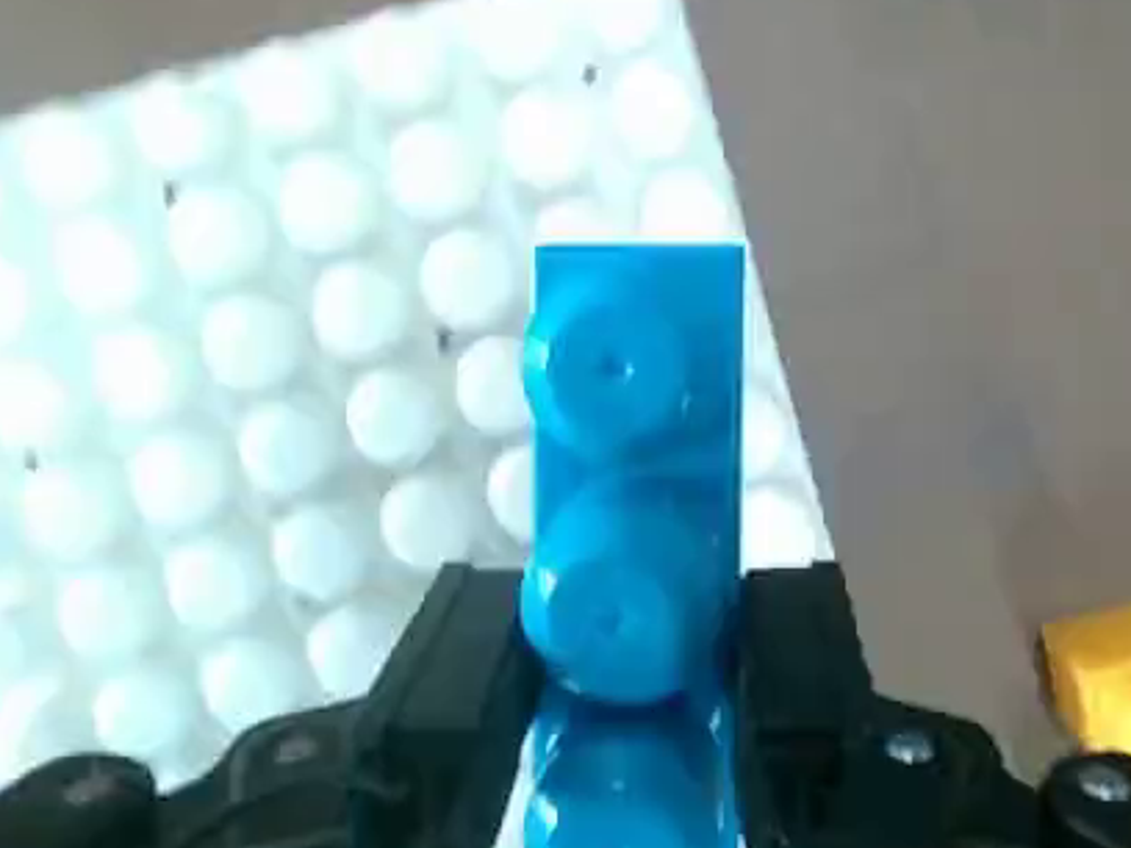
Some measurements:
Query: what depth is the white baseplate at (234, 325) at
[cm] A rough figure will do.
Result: 30 cm
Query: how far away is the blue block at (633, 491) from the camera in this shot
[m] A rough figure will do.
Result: 0.13 m
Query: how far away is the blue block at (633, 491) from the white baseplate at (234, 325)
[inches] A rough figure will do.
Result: 8 in
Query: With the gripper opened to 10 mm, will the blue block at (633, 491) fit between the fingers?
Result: Nope
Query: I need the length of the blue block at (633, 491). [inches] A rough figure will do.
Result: 2 in
